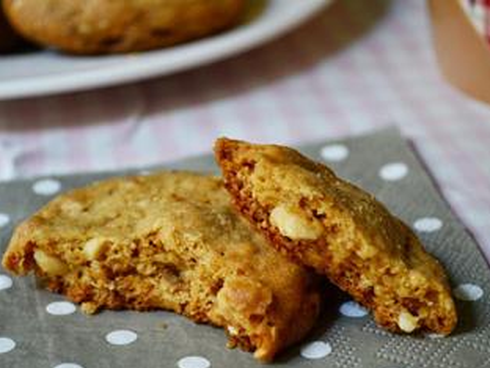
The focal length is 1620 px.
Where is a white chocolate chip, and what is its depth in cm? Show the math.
Location: (294, 224)
Opposite edges: (270, 213), (319, 235)
Apparent span = √((319 - 270)² + (235 - 213)²) = 54 px
True span ≈ 1.3 cm
Distance = focal length · true span / apparent span = 1620 · 1.3 / 54 = 39.0 cm
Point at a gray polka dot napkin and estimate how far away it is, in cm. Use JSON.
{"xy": [195, 360], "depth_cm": 39.0}
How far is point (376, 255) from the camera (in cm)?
38.9
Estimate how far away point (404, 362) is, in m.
0.388
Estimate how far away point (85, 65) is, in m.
0.519
